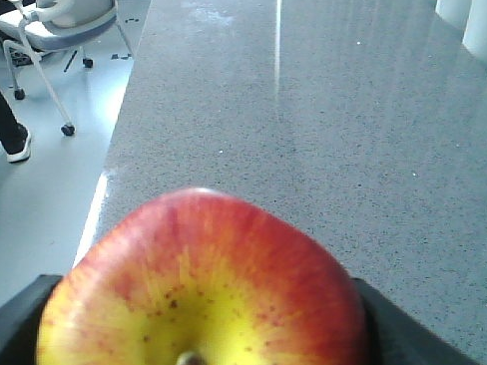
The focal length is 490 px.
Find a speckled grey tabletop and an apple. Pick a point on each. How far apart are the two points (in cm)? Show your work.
Speckled grey tabletop: pixel (334, 115), depth ≈ 82.7 cm
Apple: pixel (200, 325), depth ≈ 9.3 cm
Gap across the image ≈ 26.6 cm
Depth gap = 82.7 − 9.3 = 73.4 cm
Total distance = √(gap across the image² + depth gap²) = √(26.6² + 73.4²) = 78.1 cm
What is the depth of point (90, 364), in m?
0.088
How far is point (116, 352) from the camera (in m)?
0.089
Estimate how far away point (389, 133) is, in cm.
77.6
